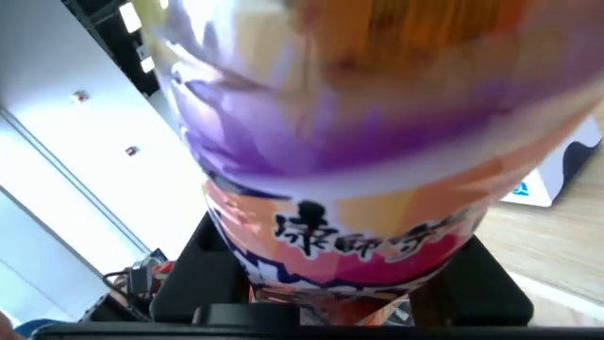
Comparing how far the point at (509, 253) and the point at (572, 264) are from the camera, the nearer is the point at (572, 264).
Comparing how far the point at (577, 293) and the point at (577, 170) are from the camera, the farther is the point at (577, 170).
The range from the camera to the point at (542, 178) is 11 inches.
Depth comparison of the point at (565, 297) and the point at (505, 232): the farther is the point at (505, 232).
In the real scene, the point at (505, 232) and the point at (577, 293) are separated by 3 inches, point to point.
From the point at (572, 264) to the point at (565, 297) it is 1 inch.
